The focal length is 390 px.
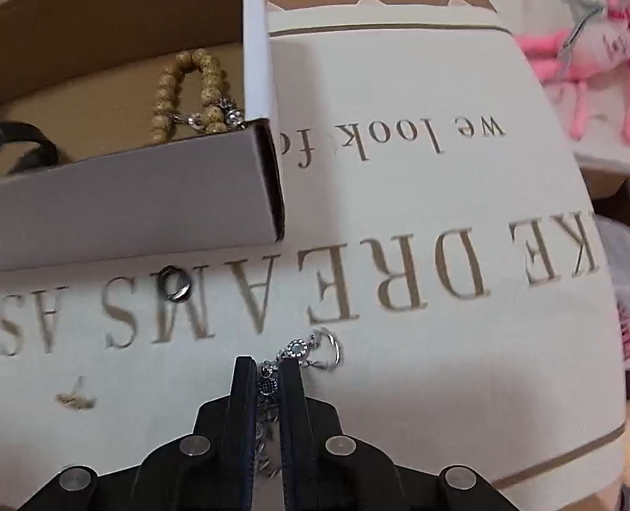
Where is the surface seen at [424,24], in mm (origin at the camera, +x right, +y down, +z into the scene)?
(67, -133, 190)

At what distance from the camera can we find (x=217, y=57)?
0.570 feet

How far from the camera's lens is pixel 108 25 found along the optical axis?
0.148 meters

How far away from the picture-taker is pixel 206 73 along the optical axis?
15.7cm

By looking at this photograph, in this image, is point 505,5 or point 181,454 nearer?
point 181,454

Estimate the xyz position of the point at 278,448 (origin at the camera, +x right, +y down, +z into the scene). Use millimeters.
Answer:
(-11, 66, 122)

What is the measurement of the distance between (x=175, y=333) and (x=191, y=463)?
72 millimetres

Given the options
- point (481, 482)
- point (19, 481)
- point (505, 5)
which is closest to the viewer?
point (481, 482)

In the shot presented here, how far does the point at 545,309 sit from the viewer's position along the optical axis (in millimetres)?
139

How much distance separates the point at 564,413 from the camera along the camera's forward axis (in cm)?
12.5

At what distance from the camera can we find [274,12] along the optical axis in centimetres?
19.0

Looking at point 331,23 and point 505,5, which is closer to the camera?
point 331,23

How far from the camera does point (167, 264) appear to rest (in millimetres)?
141

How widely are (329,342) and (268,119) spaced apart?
82 millimetres

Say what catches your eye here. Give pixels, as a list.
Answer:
- thin chain (309,347)

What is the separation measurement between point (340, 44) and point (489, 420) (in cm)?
18.5

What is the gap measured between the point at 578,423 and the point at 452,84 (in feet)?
0.546

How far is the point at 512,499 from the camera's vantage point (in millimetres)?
114
